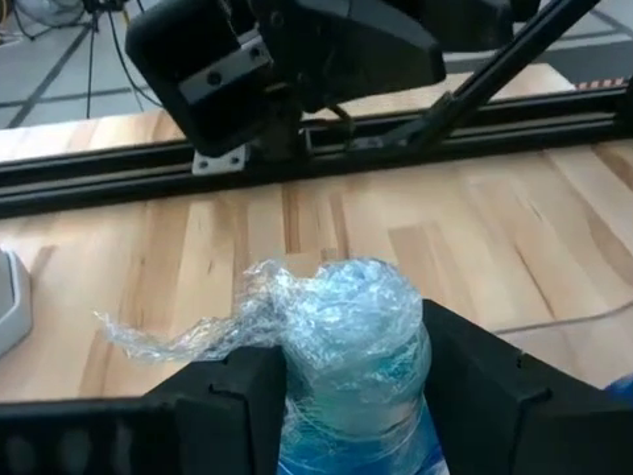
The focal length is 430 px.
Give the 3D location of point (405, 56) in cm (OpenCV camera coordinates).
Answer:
(3.0, -6.0, 14.2)

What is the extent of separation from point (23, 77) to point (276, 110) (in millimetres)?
3377

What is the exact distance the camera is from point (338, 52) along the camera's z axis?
154 millimetres

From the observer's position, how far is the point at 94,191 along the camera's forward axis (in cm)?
40.8

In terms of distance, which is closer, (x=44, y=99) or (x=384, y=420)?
(x=384, y=420)

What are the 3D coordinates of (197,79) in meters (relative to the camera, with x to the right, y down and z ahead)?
(-0.049, -0.065, 0.175)

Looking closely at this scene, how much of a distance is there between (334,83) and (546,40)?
270mm

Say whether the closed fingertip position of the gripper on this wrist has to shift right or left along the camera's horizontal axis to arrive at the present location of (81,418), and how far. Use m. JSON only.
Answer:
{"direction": "left", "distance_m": 0.030}

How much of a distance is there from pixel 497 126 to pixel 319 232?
225 millimetres

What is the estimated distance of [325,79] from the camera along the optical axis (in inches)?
6.38

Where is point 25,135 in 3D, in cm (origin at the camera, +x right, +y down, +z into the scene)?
(-36.0, -12.6, 52.6)

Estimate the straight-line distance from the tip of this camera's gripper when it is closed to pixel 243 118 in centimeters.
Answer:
11.6

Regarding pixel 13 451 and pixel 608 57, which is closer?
pixel 13 451

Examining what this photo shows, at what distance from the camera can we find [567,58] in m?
2.17

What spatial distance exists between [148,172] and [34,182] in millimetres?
121

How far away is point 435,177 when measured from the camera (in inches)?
15.75

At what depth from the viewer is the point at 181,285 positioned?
33.4 cm

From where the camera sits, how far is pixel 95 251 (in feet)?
1.21

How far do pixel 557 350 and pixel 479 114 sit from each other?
25.9cm

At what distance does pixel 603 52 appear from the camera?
2210mm

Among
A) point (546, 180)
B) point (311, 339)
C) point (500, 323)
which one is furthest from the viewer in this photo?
point (546, 180)

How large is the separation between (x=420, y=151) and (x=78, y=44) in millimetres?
3581

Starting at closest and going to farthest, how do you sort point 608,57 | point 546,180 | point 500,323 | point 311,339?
point 311,339
point 500,323
point 546,180
point 608,57

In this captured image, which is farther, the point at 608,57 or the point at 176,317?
the point at 608,57

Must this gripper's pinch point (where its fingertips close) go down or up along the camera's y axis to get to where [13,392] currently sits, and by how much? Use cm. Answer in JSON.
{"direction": "down", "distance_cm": 8.3}

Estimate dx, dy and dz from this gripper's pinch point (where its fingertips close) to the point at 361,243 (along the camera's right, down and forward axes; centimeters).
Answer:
(2.6, -1.5, 24.0)

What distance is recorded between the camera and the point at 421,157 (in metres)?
0.41
